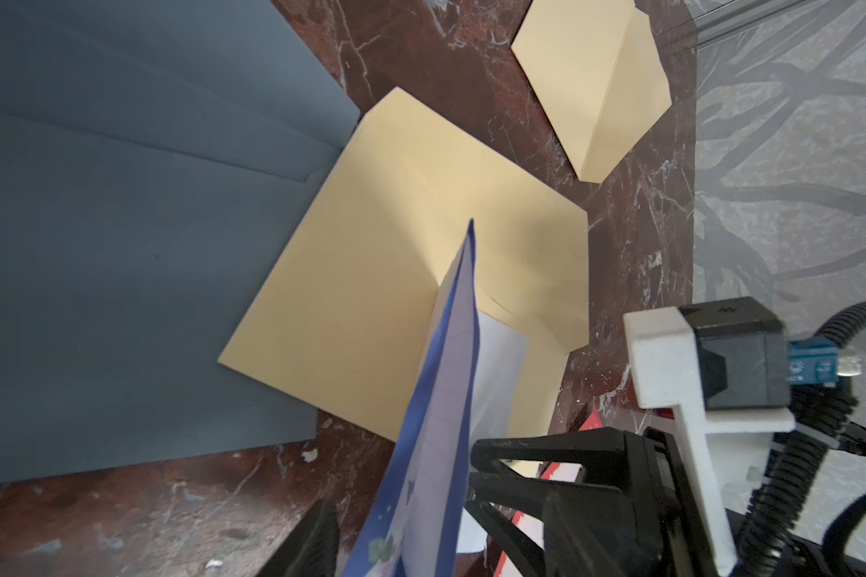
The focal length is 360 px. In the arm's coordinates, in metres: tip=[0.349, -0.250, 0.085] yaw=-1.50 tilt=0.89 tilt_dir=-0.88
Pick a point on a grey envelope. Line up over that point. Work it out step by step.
Grey envelope: at (99, 243)
Going straight down, the gripper lands at: (319, 445)
Offset right in the picture ~ -0.064 m
Offset up in the picture ~ 0.068 m
Picture right, in the arm's axes = (cos(yaw), sin(yaw)) = (cos(-1.50), sin(-1.50)) = (0.071, -0.997)
Picture up, in the arm's axes = (-sin(yaw), cos(yaw)) = (0.997, 0.071)
Move = offset right * picture right + offset up * picture up = -0.064 * (0.071, -0.997) + 0.068 * (0.997, 0.071) = (0.063, 0.069) m
New position = tip + move = (0.349, -0.250) + (0.063, 0.069) = (0.412, -0.181) m
Length of the move = sqrt(0.063**2 + 0.069**2) = 0.093 m
Lined up before the move (within 0.02 m)? 0.093 >= 0.02, so no
